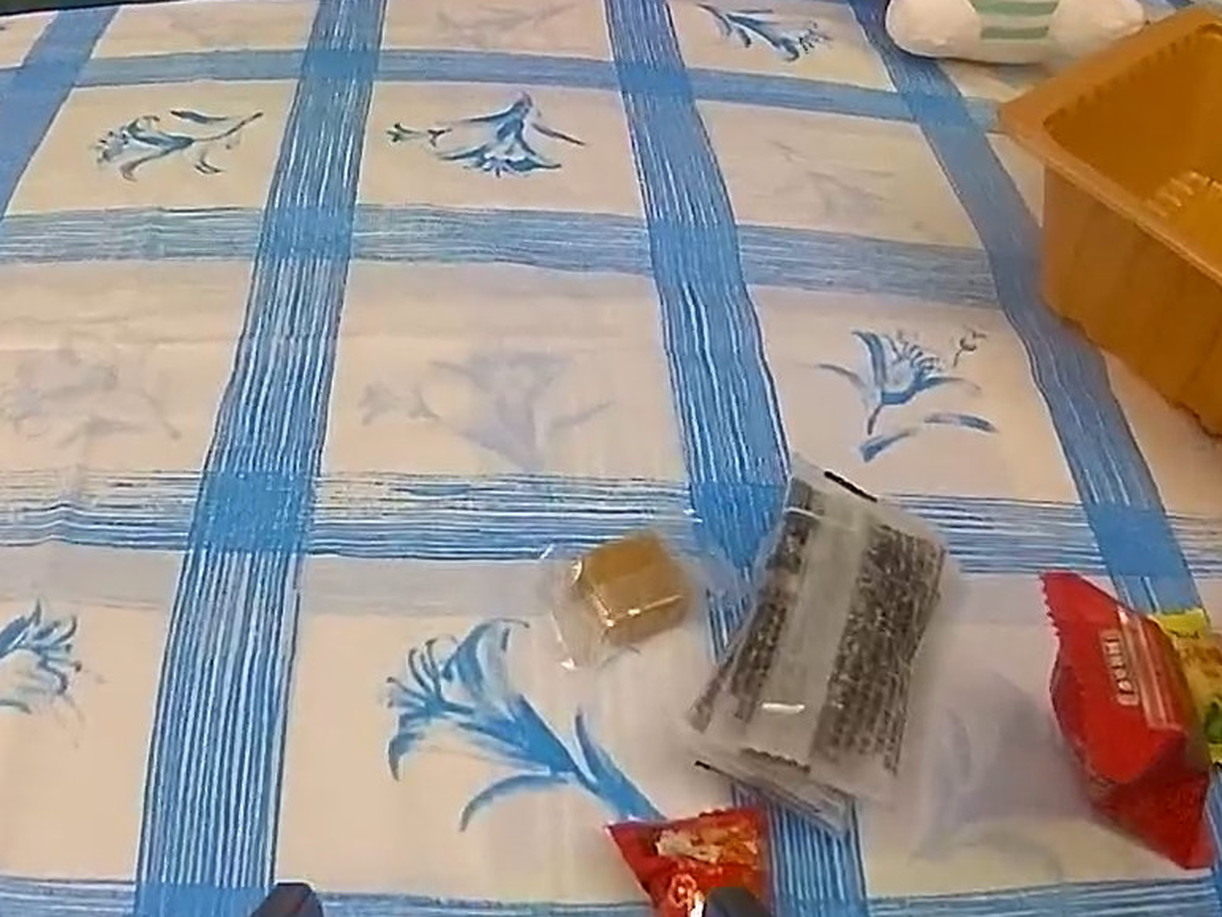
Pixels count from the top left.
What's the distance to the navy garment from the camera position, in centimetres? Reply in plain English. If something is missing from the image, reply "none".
none
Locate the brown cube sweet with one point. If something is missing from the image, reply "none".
(633, 588)
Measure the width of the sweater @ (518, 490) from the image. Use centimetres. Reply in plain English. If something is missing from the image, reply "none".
none
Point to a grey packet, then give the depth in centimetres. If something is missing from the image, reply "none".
(838, 636), 24.3cm
